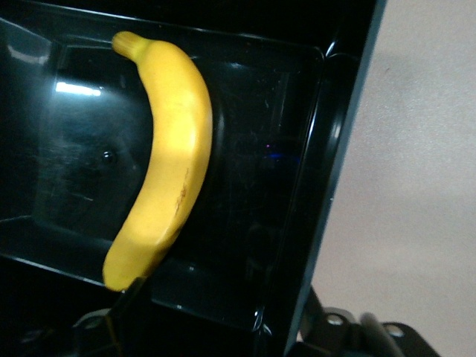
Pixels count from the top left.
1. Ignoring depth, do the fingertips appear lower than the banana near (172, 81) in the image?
Yes.
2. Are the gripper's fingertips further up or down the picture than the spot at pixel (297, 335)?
The gripper's fingertips are further up in the picture.
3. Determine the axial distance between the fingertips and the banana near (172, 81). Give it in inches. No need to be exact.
Roughly 1 inch.
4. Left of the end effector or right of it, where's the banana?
Left.
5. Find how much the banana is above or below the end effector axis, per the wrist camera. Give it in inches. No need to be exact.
5 inches up.
